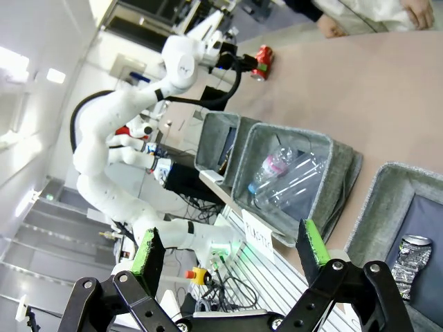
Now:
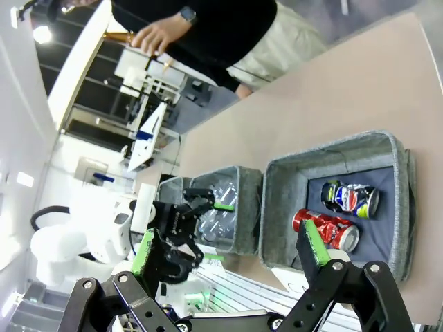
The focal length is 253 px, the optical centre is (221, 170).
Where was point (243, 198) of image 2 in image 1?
[327, 185]
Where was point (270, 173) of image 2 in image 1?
[381, 177]
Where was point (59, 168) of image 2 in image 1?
[95, 64]
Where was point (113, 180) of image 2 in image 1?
[149, 80]
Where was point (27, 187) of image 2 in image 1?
[57, 83]
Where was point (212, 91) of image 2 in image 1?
[272, 8]
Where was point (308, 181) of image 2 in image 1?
[414, 195]
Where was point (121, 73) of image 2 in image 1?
out of view
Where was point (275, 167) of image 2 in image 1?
[389, 170]
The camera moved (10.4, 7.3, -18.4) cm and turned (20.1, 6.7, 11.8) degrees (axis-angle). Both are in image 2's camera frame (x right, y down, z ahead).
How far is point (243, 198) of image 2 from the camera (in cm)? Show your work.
In image 1: (327, 185)
Lens distortion: too large to triangulate
Depth by eye ≈ 59.6 cm
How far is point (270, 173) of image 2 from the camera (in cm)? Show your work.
In image 1: (381, 177)
Lens distortion: too large to triangulate
Depth by eye ≈ 51.5 cm
